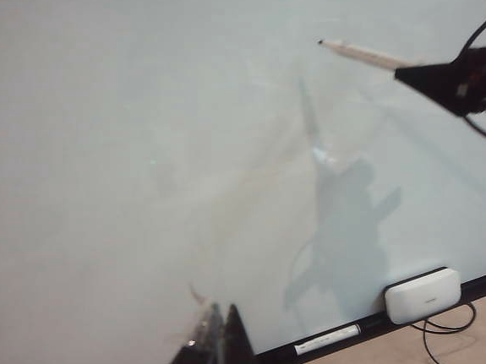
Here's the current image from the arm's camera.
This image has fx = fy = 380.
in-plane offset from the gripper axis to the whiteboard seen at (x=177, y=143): left by 9.9cm; down by 13.5cm
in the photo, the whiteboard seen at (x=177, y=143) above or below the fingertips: above
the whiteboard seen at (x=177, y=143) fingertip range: 41.3cm
